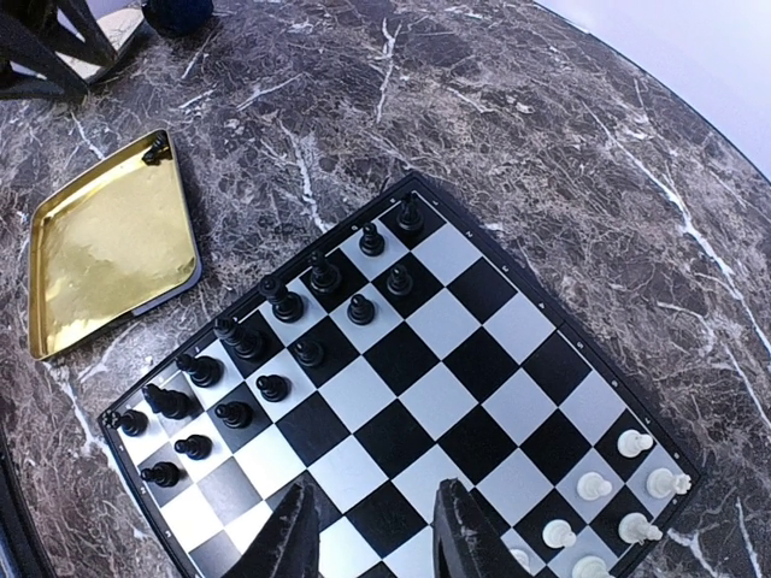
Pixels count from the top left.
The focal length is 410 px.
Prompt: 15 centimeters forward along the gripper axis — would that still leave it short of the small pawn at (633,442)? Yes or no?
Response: No.

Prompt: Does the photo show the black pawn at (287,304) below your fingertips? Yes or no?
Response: No.

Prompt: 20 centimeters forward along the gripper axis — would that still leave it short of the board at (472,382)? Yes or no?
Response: No.

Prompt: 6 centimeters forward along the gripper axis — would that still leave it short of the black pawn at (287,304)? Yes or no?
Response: Yes.

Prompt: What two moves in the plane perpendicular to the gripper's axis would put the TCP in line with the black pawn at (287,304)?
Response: Left 5.2 centimeters, down 2.3 centimeters.

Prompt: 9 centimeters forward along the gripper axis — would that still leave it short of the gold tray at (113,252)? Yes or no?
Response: Yes.

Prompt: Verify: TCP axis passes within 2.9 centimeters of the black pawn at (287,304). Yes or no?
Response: No.

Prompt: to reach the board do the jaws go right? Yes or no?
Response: Yes.

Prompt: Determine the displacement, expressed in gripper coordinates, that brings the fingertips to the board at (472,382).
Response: Right 5.3 centimeters, down 5.3 centimeters, forward 11.4 centimeters.

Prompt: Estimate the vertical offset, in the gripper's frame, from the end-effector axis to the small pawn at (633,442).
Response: Down 6.7 centimeters.

